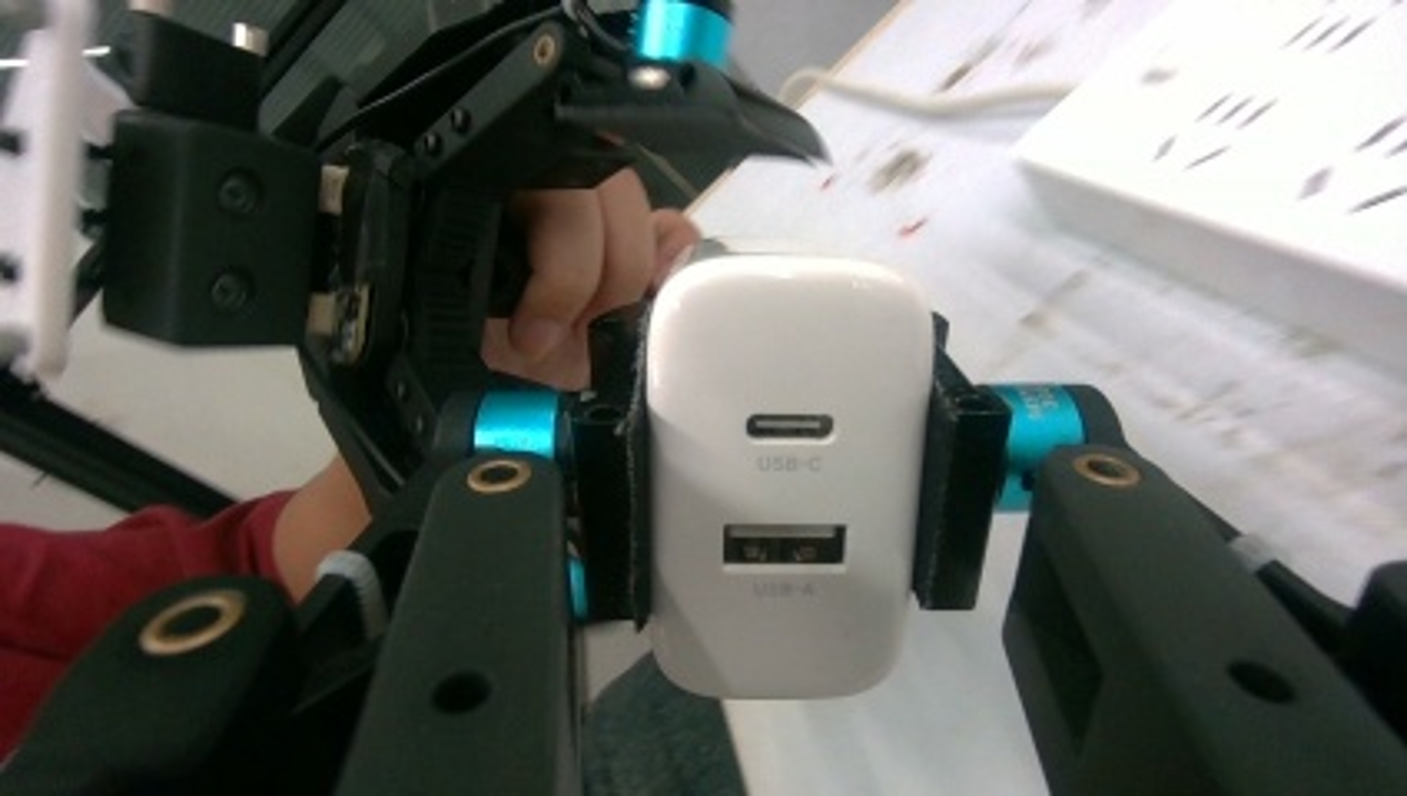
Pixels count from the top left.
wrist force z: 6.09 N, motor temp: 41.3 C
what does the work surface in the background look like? It's a whitish tabletop with dark scuffs and smudges.
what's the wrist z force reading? 6.09 N
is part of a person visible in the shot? Yes, a hand and a red sleeve are visible on the left.
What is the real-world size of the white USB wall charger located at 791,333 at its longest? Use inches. 2.3 inches
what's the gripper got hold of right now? a white charger
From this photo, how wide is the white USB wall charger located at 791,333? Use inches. 1.3 inches
